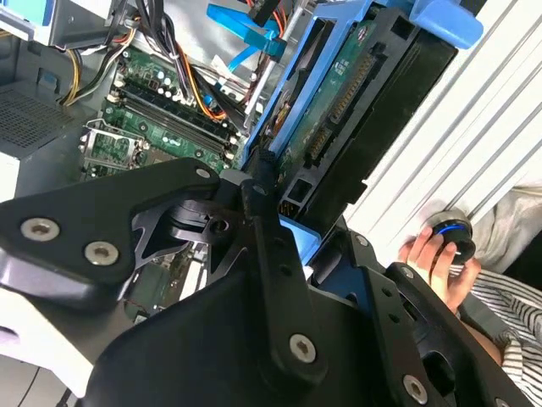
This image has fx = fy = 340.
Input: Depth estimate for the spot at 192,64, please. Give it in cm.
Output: 34 centimetres
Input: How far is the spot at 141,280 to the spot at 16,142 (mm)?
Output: 212 millimetres
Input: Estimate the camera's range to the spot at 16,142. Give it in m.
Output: 0.30 metres
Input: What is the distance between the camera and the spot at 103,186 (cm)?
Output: 9 centimetres
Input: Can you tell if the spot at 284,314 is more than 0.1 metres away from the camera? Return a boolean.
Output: false
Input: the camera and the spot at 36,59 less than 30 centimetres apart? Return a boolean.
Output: false
